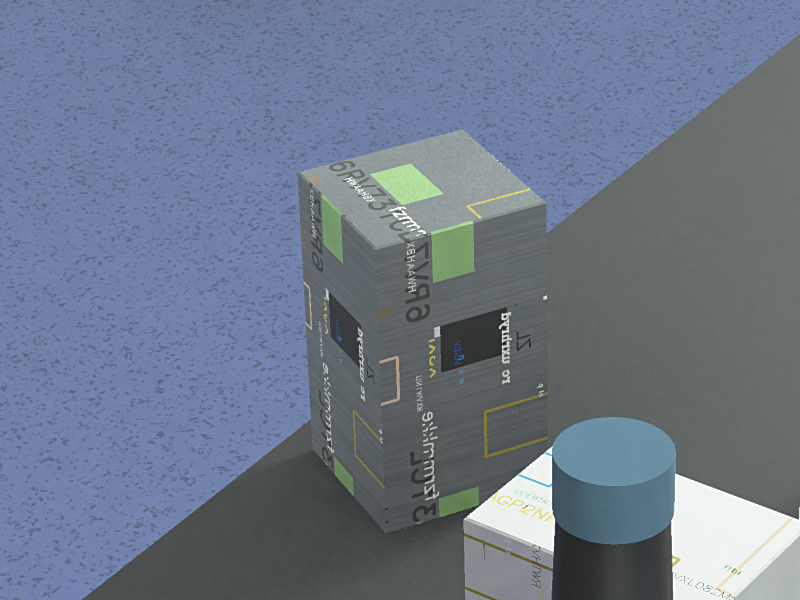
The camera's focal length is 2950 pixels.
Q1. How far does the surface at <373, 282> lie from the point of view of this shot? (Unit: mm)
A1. approximately 1145 mm

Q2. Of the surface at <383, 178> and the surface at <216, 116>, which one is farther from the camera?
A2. the surface at <216, 116>

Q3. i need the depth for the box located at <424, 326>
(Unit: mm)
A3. approximately 1163 mm

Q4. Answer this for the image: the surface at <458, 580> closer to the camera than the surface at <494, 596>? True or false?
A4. false

